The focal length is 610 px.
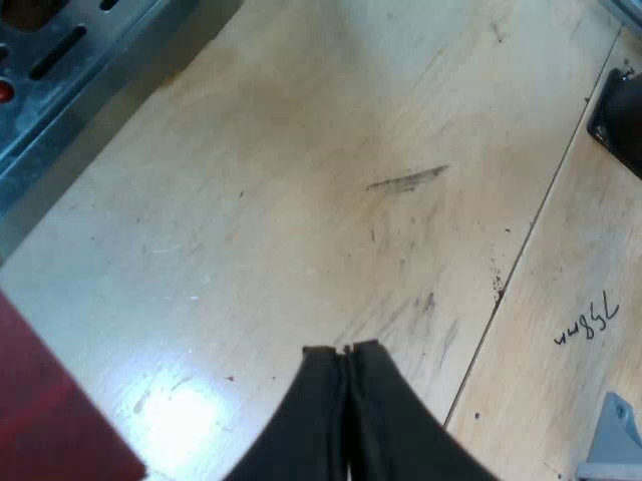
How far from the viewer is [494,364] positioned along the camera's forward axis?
15.08 inches

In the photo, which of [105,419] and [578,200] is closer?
[105,419]

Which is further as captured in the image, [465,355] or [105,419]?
[465,355]

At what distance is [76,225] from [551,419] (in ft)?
0.996

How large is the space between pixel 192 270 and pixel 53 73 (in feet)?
0.374

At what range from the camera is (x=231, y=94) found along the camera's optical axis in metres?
0.361

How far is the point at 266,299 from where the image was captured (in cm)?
33.5

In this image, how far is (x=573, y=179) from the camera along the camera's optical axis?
1.501 ft

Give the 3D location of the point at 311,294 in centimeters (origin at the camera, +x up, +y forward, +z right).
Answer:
(-2.2, 34.7, -1.0)

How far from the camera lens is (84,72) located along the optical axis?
10.65 inches

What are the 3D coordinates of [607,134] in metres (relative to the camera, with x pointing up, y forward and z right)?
(0.095, 0.480, 0.218)

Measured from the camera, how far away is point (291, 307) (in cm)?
34.0

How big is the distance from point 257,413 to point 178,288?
0.077 metres

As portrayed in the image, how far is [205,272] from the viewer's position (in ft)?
1.068

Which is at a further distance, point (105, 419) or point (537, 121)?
point (537, 121)

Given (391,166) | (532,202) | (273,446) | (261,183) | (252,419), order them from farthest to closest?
(532,202) → (391,166) → (261,183) → (252,419) → (273,446)

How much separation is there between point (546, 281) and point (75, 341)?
0.981 ft

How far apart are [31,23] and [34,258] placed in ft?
0.351

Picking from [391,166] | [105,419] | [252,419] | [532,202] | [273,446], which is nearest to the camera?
[273,446]

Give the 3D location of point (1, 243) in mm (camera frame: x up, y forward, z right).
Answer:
(5, 253, -135)

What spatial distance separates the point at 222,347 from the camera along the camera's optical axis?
0.318 m

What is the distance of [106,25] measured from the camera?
0.916 feet

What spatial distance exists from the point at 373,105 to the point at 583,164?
179 mm
